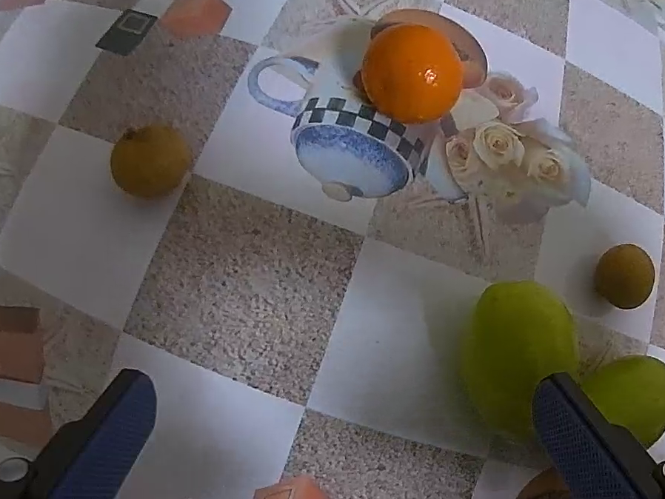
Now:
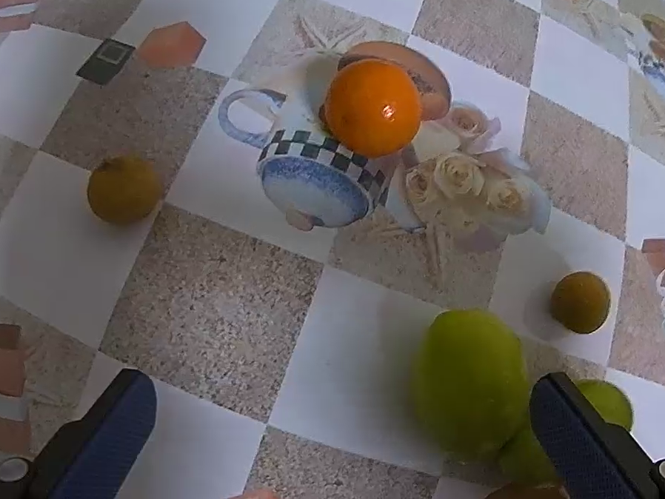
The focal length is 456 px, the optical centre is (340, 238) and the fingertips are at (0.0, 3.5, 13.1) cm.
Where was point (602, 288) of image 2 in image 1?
[646, 261]
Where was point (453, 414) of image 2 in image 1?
[501, 392]
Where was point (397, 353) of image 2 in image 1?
[442, 329]
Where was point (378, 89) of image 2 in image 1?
[418, 53]
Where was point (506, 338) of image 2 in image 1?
[557, 311]
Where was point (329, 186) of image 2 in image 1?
[367, 155]
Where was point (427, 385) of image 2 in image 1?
[474, 362]
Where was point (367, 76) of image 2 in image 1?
[407, 40]
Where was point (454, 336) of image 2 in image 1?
[502, 310]
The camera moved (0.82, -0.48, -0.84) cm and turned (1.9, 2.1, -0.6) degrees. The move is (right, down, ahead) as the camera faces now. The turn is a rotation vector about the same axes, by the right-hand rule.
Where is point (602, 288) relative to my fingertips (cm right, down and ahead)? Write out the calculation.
Match in image 1: (646, 261)
Lens distortion: too large to triangulate
Estimated depth ≈ 15.8 cm
Right of the camera ≈ 10.3 cm
Down from the camera ≈ 1.9 cm
From the fingertips = (right, down, depth) - fingertips = (10.3, 1.9, 15.8) - (0.0, 3.5, 13.1) = (10.3, -1.6, 2.7) cm
If I closed now, would that point be between the fingertips? no
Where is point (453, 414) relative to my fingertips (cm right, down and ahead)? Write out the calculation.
Match in image 1: (501, 392)
Lens distortion: too large to triangulate
Estimated depth ≈ 12.9 cm
Right of the camera ≈ 3.5 cm
Down from the camera ≈ 5.4 cm
From the fingertips = (right, down, depth) - fingertips = (3.5, 5.4, 12.9) - (0.0, 3.5, 13.1) = (3.5, 1.9, -0.2) cm
If I closed now, would that point be between the fingertips? maybe
